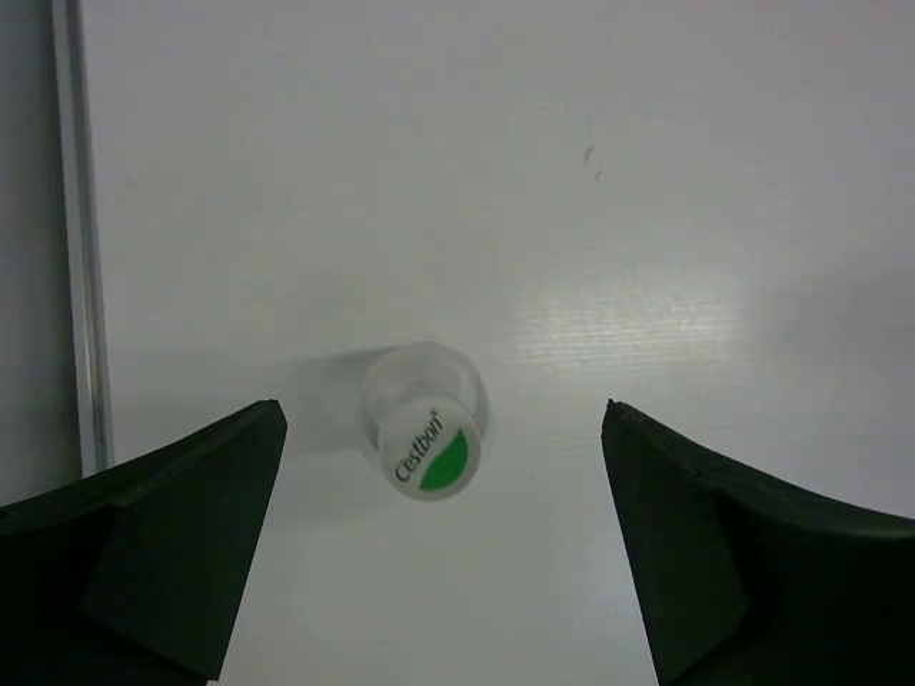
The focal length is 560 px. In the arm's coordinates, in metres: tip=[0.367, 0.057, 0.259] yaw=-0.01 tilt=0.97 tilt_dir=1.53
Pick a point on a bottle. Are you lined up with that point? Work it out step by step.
Bottle: at (423, 408)
Going straight down, the gripper lands at: (437, 411)
Gap right in the image: about -0.004 m
Gap up in the image: about 0.001 m
Image right, in the arm's axes = (cos(yaw), sin(yaw)) = (cos(-0.01), sin(-0.01)) = (1.000, -0.010)
Image up, in the arm's axes = (-sin(yaw), cos(yaw)) = (0.010, 1.000)
Move = gap right * image right + gap up * image up = -0.004 * (1.000, -0.010) + 0.001 * (0.010, 1.000) = (-0.004, 0.001) m
Target = tip + move = (0.367, 0.057) + (-0.004, 0.001) = (0.363, 0.058) m
Length of the move = sqrt((-0.004)^2 + 0.001^2) = 0.004 m
Lined up (within 0.02 m)? 0.004 < 0.02, so yes
